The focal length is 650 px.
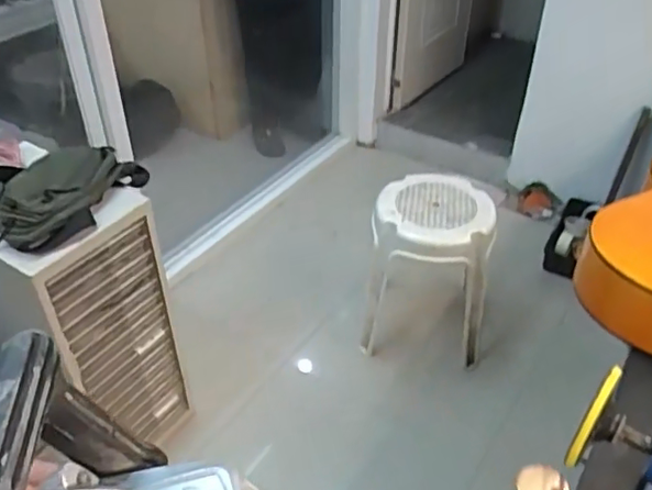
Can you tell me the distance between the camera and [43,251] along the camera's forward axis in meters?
1.18

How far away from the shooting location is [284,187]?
2.71 m

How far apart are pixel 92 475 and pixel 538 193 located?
8.145 ft

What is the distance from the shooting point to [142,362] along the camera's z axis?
1505mm

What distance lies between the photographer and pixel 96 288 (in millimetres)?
1311

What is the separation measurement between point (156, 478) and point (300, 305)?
1.81m

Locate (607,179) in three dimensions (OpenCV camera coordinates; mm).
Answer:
(1025, -238, 2361)

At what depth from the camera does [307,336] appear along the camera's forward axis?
2.05 m

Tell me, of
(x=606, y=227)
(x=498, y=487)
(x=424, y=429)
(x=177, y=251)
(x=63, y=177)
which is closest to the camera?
(x=606, y=227)

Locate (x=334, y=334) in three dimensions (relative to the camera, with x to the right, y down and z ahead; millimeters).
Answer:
(28, 281, 2033)

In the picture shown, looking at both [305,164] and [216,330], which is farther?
[305,164]

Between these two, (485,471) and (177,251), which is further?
(177,251)

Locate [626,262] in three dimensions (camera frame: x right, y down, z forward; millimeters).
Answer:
(437, 25, 944)

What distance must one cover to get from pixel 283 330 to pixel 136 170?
855mm

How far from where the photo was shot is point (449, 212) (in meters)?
1.72

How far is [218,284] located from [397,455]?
2.793 feet

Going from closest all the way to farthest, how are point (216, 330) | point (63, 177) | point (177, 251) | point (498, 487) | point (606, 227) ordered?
point (606, 227)
point (63, 177)
point (498, 487)
point (216, 330)
point (177, 251)

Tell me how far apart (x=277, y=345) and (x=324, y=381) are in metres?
0.20

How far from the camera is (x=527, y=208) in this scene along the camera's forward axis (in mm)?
2634

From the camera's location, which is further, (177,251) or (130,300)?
(177,251)

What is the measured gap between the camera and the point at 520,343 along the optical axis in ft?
6.26

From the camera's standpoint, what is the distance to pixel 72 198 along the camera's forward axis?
1253mm

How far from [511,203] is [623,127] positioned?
530 mm
